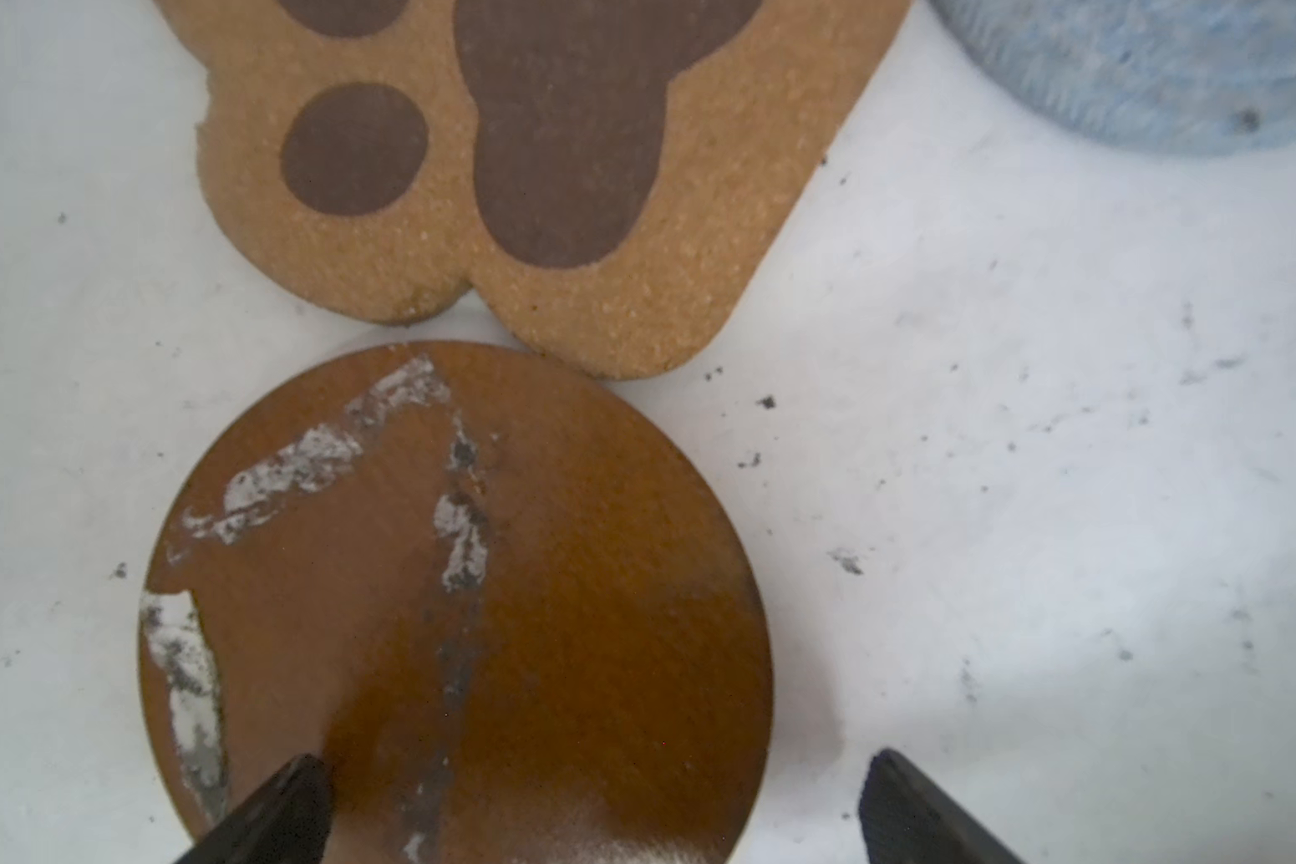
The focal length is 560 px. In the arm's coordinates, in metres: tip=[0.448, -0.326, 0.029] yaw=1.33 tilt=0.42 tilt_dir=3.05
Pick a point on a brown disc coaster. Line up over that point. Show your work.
Brown disc coaster: pixel (454, 594)
Going straight down, the gripper lands at: (594, 789)
Gap right in the image ≈ -0.023 m
Gap up in the image ≈ 0.031 m
Image right, in the arm's axes = (cos(yaw), sin(yaw)) = (cos(1.33), sin(1.33)) = (0.238, 0.971)
Image up, in the arm's axes = (-sin(yaw), cos(yaw)) = (-0.971, 0.238)
Move = gap right × image right + gap up × image up = -0.023 × (0.238, 0.971) + 0.031 × (-0.971, 0.238) = (-0.036, -0.015) m
Goal = tip + move = (0.448, -0.326) + (-0.036, -0.015) = (0.412, -0.341) m
Length of the move = √((-0.036)² + (-0.015)²) = 0.039 m
Already lined up (within 0.02 m)? 0.039 ≥ 0.02, so no
